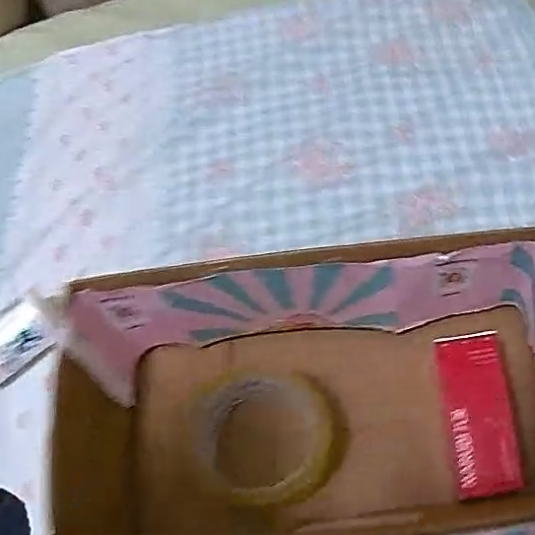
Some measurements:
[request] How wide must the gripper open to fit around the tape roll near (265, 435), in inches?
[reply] 4.0in
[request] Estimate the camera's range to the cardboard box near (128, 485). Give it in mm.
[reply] 403mm
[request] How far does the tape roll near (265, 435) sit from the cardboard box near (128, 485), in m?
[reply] 0.103m
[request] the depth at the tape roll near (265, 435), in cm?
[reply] 40.9cm
